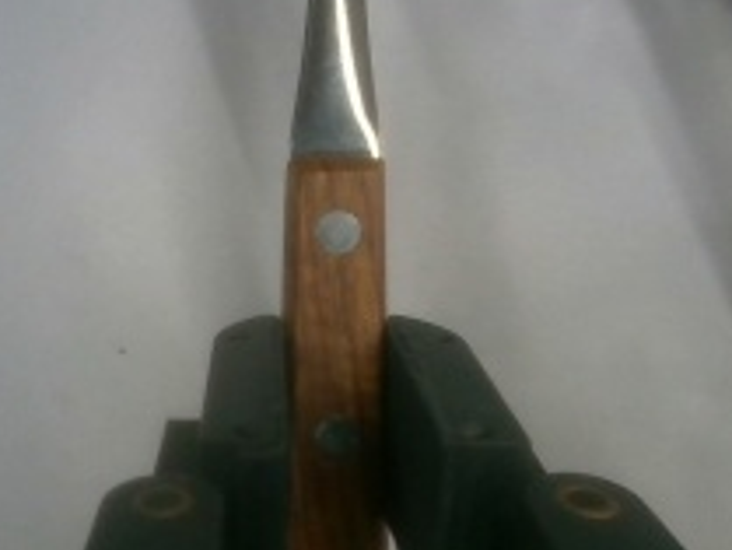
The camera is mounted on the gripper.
distance from camera to the surface at [264, 190]? (in mm) Return JSON.

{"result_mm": 155}

How far away does the riveted brown handle at [337, 432] sit from the point where this was shot? (in mm) Return JSON.

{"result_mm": 84}

Please tell me the depth of the surface at [176, 57] as seen from the camera. (in mm) Return JSON.

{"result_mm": 159}

Can you measure the surface at [176, 57] to the riveted brown handle at [337, 432]? (in mm) Return JSON.

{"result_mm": 105}

